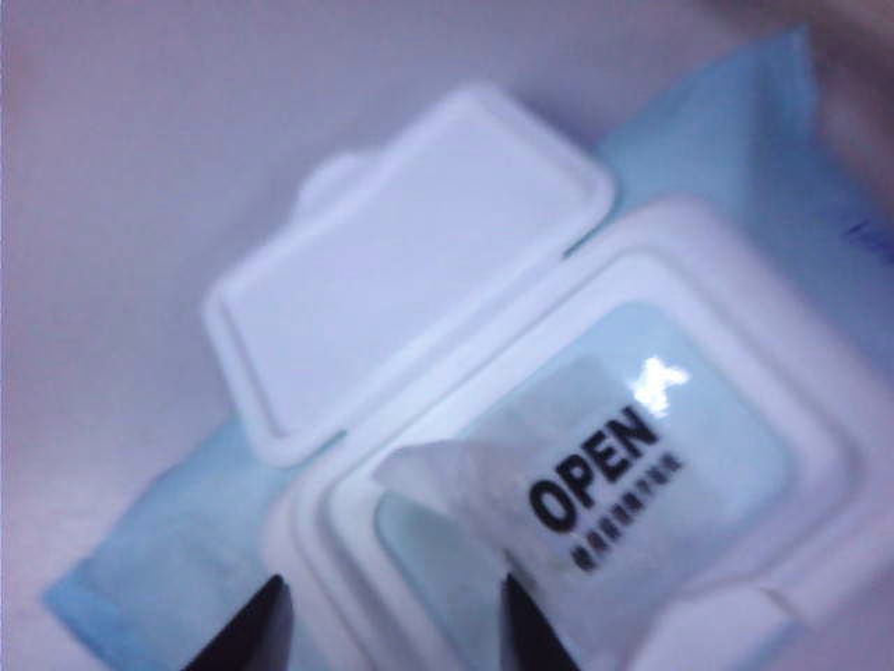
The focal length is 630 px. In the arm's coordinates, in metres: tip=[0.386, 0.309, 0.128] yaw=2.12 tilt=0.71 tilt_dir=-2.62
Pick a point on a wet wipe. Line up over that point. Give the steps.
Wet wipe: at (461, 482)
Going straight down, the gripper lands at: (410, 541)
Error right in the picture: about 0.010 m
Error up in the picture: about 0.013 m
Picture right, in the arm's axes = (cos(yaw), sin(yaw)) = (cos(2.12), sin(2.12)) = (-0.522, 0.853)
Picture up, in the arm's axes = (-sin(yaw), cos(yaw)) = (-0.853, -0.522)
Move = error right * picture right + error up * picture up = 0.010 * (-0.522, 0.853) + 0.013 * (-0.853, -0.522) = (-0.016, 0.002) m
Target = tip + move = (0.386, 0.309) + (-0.016, 0.002) = (0.370, 0.311) m
Distance to move = sqrt((-0.016)^2 + 0.002^2) = 0.016 m
Lined up before the move (within 0.02 m)? 0.016 < 0.02, so yes
